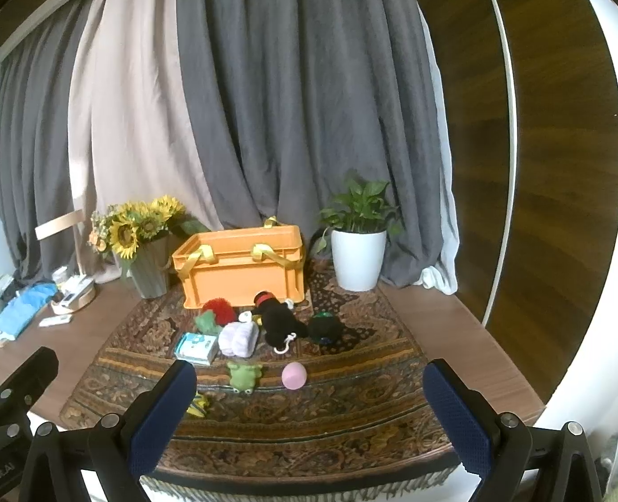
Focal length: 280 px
Q: Depth of the spot at <267, 329> from the viewer?
A: Approx. 19.4 inches
Q: Determine the distance from the spot at <267, 329> to the spot at <228, 238>.
A: Approx. 13.0 inches
Q: Is the spot at <481, 198> at a shallower depth than the spot at <419, 373>? Return a boolean.
A: False
Q: How far into the scene is the spot at <228, 238>, counting from the camera?
A: Approx. 28.8 inches
Q: Camera-to-spot at <359, 227> range?
A: Approx. 25.5 inches
Q: Estimate depth: the spot at <362, 127>.
A: Approx. 24.8 inches
Q: The spot at <185, 92> — depth?
A: Approx. 26.8 inches
Q: Could you tell me how far apart the spot at <481, 198> and the spot at <359, 227> really are?
A: Approx. 11.7 inches
